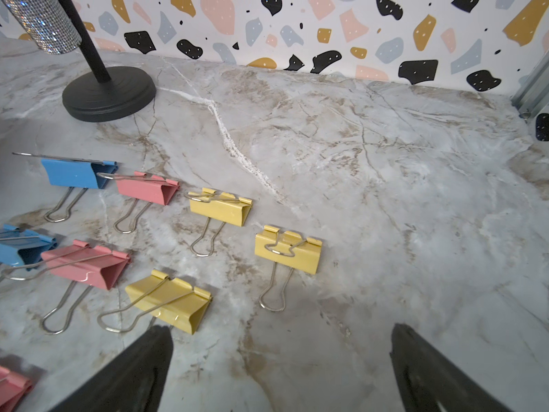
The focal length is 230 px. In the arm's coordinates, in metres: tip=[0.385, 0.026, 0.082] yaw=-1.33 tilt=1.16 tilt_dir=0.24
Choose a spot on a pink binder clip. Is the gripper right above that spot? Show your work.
Pink binder clip: pixel (154, 189)
Spot straight below the gripper: (282, 363)
Error right in the image ≈ -0.116 m
Error up in the image ≈ 0.120 m
Image right, in the arm's axes = (cos(yaw), sin(yaw)) = (cos(-1.33), sin(-1.33)) = (0.238, -0.971)
Image up, in the arm's axes = (-sin(yaw), cos(yaw)) = (0.971, 0.238)
Move = error right · image right + error up · image up = -0.116 · (0.238, -0.971) + 0.120 · (0.971, 0.238) = (0.089, 0.141) m
New position = tip + move = (0.385, 0.026) + (0.089, 0.141) = (0.474, 0.167) m
Distance to move = √(0.089² + 0.141²) = 0.167 m
Lined up (within 0.02 m)? 0.167 ≥ 0.02, so no
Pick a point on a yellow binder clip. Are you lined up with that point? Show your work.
Yellow binder clip: pixel (291, 251)
Spot straight below the gripper: (282, 363)
Error right in the image ≈ 0.007 m
Error up in the image ≈ 0.065 m
Image right, in the arm's axes = (cos(yaw), sin(yaw)) = (cos(-1.33), sin(-1.33)) = (0.238, -0.971)
Image up, in the arm's axes = (-sin(yaw), cos(yaw)) = (0.971, 0.238)
Move = error right · image right + error up · image up = 0.007 · (0.238, -0.971) + 0.065 · (0.971, 0.238) = (0.065, 0.009) m
New position = tip + move = (0.385, 0.026) + (0.065, 0.009) = (0.450, 0.035) m
Distance to move = √(0.065² + 0.009²) = 0.066 m
Lined up (within 0.02 m)? 0.066 ≥ 0.02, so no
